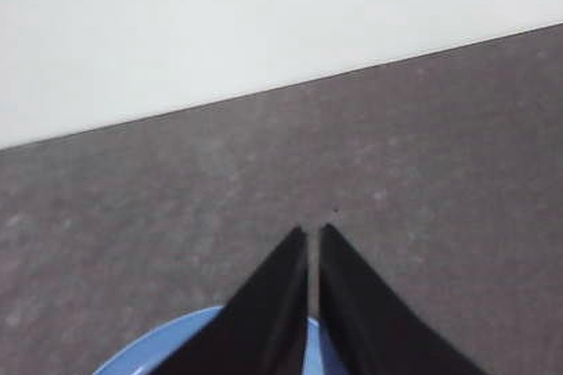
gripper pushed 6 in where it points... still short of the blue plate at (x=138, y=360)?
Answer: yes
Calculate the tool-frame translation, excluding approach, that aligns the gripper with the blue plate at (x=138, y=360). Reply in plain English.
Answer: 4.5 in left and 9.4 in down to line up with the blue plate at (x=138, y=360).
